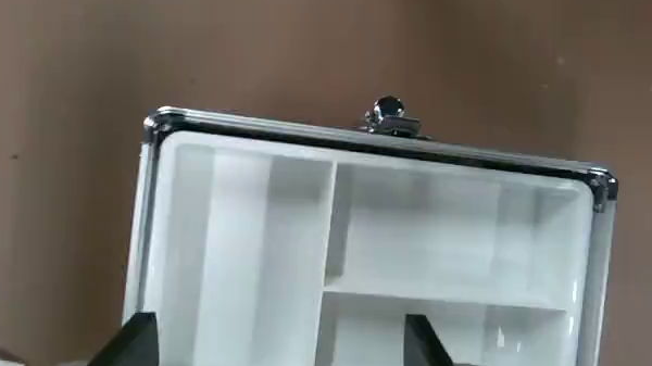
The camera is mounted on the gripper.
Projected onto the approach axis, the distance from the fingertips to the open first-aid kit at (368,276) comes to 92 millimetres.
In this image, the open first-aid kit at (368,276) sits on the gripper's right.
